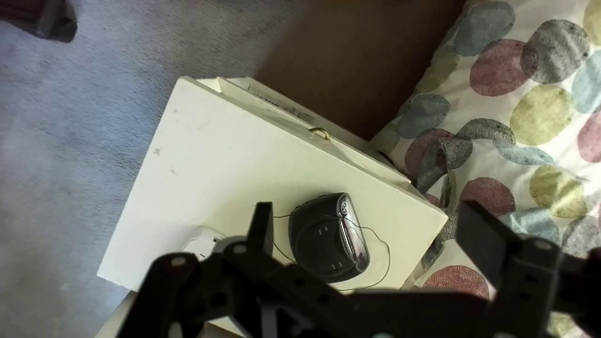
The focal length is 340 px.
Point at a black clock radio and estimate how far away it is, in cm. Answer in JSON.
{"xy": [319, 243], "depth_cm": 49.7}
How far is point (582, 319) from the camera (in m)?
0.114
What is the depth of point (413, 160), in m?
0.862
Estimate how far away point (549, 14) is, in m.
0.744
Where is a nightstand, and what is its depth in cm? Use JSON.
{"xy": [211, 154], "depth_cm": 51.2}
